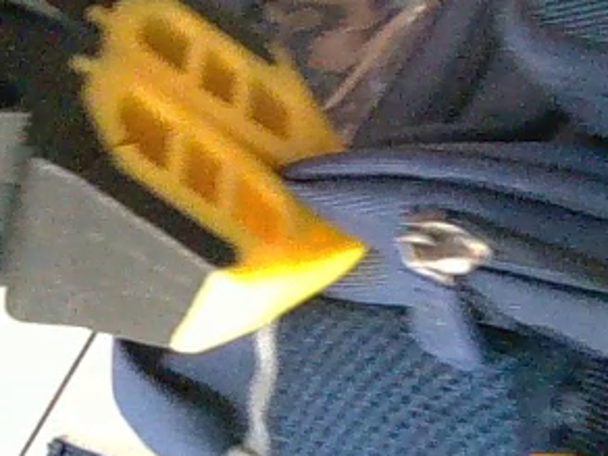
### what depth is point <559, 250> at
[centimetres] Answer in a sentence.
The camera sees point <559, 250> at a depth of 11.1 cm.

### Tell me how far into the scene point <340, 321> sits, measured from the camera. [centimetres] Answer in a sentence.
Point <340, 321> is at a depth of 17.0 cm.

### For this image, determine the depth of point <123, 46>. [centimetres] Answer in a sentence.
In camera coordinates, point <123, 46> has a depth of 13.8 cm.

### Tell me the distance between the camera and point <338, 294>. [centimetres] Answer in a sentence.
The distance from the camera to point <338, 294> comes out to 16.9 cm.

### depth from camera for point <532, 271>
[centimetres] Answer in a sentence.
In this image, the depth of point <532, 271> is roughly 11.5 cm.

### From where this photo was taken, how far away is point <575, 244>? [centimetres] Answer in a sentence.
From the viewpoint of this photo, point <575, 244> is 11.1 cm away.

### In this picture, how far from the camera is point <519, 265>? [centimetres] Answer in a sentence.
The camera is separated from point <519, 265> by 11.5 cm.

